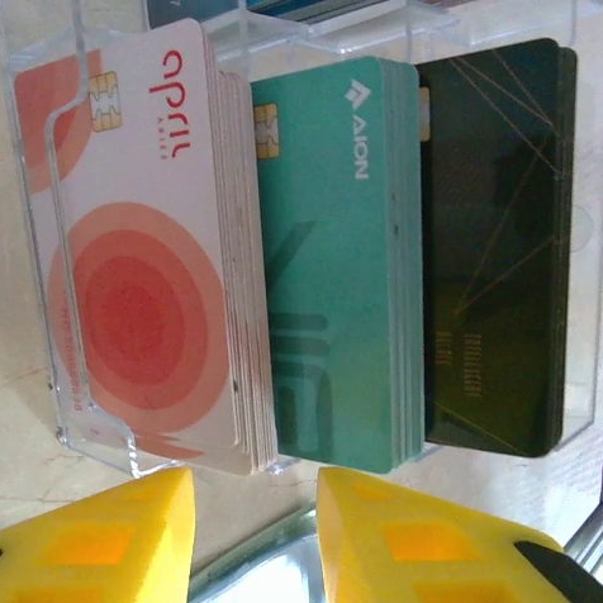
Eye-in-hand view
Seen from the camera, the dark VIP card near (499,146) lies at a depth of 10.0 cm.
